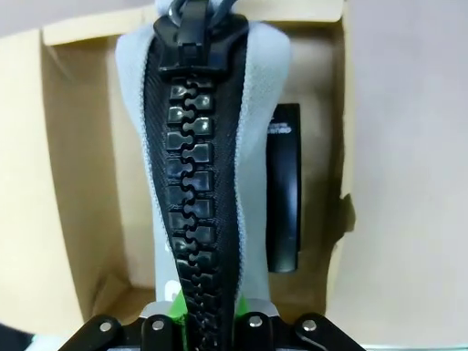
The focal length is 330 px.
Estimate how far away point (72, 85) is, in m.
0.222
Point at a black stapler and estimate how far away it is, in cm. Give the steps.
Pixel: (285, 190)
Edge pixels: (283, 104), (283, 272)
Apparent span = 272 − 104 = 168 px
Physical span ≈ 11.2 cm
Distance = focal length × physical span / apparent span = 330 × 11.2 / 168 = 22.0 cm
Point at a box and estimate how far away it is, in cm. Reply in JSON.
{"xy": [77, 213], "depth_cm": 24.1}
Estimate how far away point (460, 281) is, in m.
0.237
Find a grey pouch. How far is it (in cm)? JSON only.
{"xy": [267, 77], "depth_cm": 9.6}
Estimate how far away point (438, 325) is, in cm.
25.6
